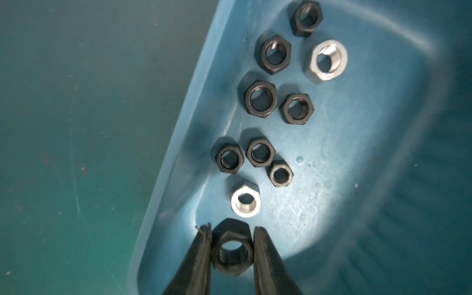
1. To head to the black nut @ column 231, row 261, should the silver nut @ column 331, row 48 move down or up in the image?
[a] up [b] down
[b]
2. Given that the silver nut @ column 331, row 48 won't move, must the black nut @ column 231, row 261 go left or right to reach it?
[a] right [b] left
[a]
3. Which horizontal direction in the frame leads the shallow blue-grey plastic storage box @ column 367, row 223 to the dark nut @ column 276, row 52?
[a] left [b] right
[a]
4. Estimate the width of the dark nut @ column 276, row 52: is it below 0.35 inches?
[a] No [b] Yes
[a]
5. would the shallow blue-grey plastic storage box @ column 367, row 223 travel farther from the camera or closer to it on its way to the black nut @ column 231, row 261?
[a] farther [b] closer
[b]
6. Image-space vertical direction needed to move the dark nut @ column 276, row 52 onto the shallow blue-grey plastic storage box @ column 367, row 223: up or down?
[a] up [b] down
[b]
